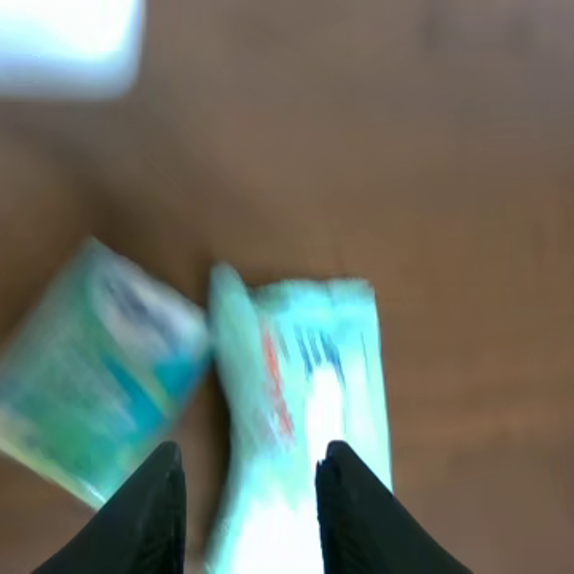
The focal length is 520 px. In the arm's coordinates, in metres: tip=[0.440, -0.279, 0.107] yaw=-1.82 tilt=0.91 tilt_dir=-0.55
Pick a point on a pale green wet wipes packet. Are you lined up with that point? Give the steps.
Pale green wet wipes packet: pixel (75, 401)
Going straight down, the gripper lands at: (140, 486)
Gap right in the image ~ -0.028 m
Gap up in the image ~ 0.024 m
Image right, in the arm's axes = (cos(yaw), sin(yaw)) = (cos(-1.82), sin(-1.82)) = (-0.247, -0.969)
Image up, in the arm's axes = (-sin(yaw), cos(yaw)) = (0.969, -0.247)
Move = gap right * image right + gap up * image up = -0.028 * (-0.247, -0.969) + 0.024 * (0.969, -0.247) = (0.030, 0.021) m
Goal = tip + move = (0.440, -0.279) + (0.030, 0.021) = (0.470, -0.258) m
Length of the move = sqrt(0.030**2 + 0.021**2) = 0.037 m
Lined up (within 0.02 m)? 0.037 >= 0.02, so no
